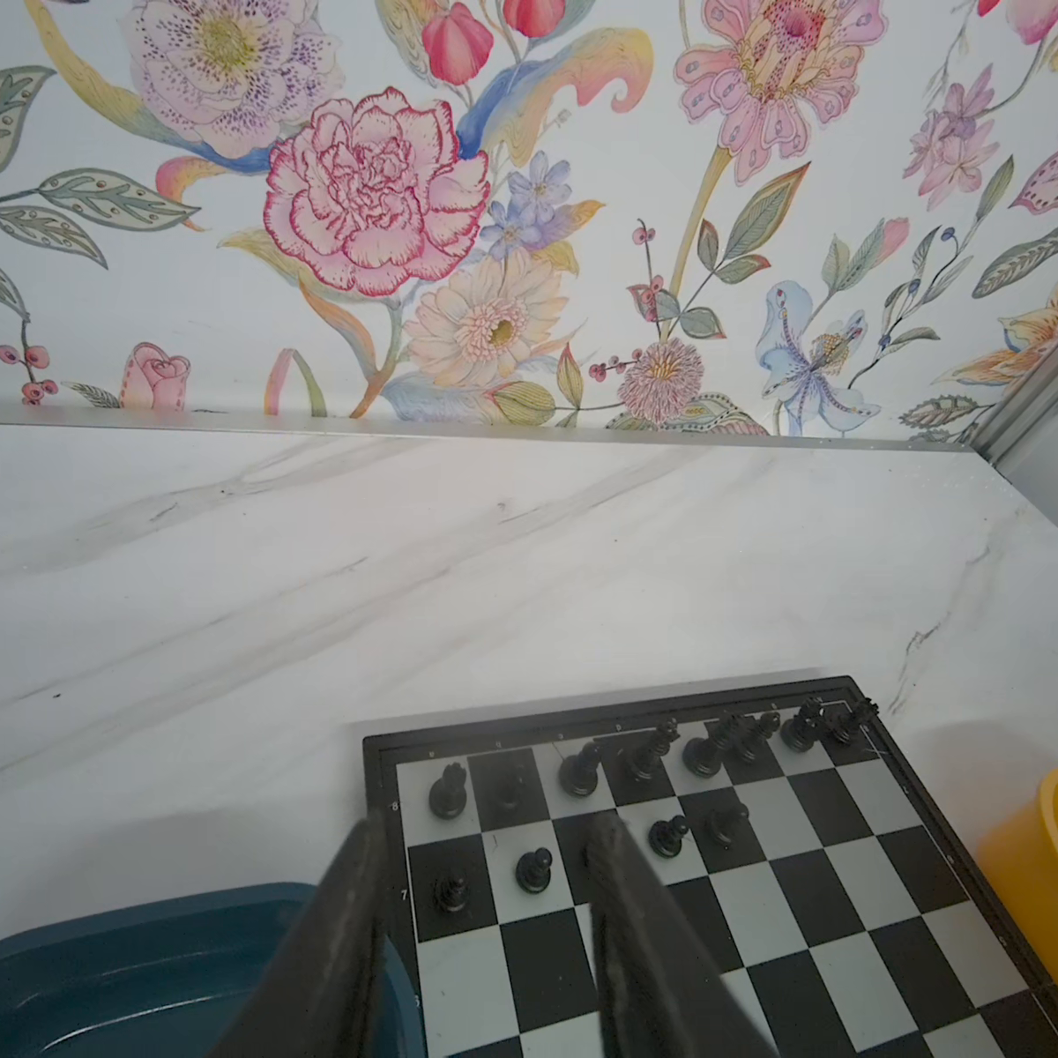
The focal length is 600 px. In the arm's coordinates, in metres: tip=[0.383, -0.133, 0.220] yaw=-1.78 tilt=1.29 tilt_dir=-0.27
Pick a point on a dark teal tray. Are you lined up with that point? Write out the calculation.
Dark teal tray: at (130, 982)
Going straight down, the gripper lands at: (393, 1031)
Error right in the image ≈ -0.095 m
Error up in the image ≈ 0.019 m
Image right, in the arm's axes = (cos(yaw), sin(yaw)) = (cos(-1.78), sin(-1.78)) = (-0.208, -0.978)
Image up, in the arm's axes = (-sin(yaw), cos(yaw)) = (0.978, -0.208)
Move = error right × image right + error up × image up = -0.095 × (-0.208, -0.978) + 0.019 × (0.978, -0.208) = (0.038, 0.089) m
New position = tip + move = (0.383, -0.133) + (0.038, 0.089) = (0.421, -0.044) m
Distance to move = √(0.038² + 0.089²) = 0.097 m
Lined up (within 0.02 m)? 0.097 ≥ 0.02, so no
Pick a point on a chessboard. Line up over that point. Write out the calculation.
Chessboard: at (853, 927)
Going straight down, the gripper lands at: (393, 1031)
Error right in the image ≈ 0.220 m
Error up in the image ≈ 0.046 m
Image right, in the arm's axes = (cos(yaw), sin(yaw)) = (cos(-1.78), sin(-1.78)) = (-0.208, -0.978)
Image up, in the arm's axes = (-sin(yaw), cos(yaw)) = (0.978, -0.208)
Move = error right × image right + error up × image up = 0.220 × (-0.208, -0.978) + 0.046 × (0.978, -0.208) = (-0.001, -0.225) m
New position = tip + move = (0.383, -0.133) + (-0.001, -0.225) = (0.382, -0.358) m
Distance to move = √((-0.001)² + (-0.225)²) = 0.225 m
Already lined up (within 0.02 m)? 0.225 ≥ 0.02, so no
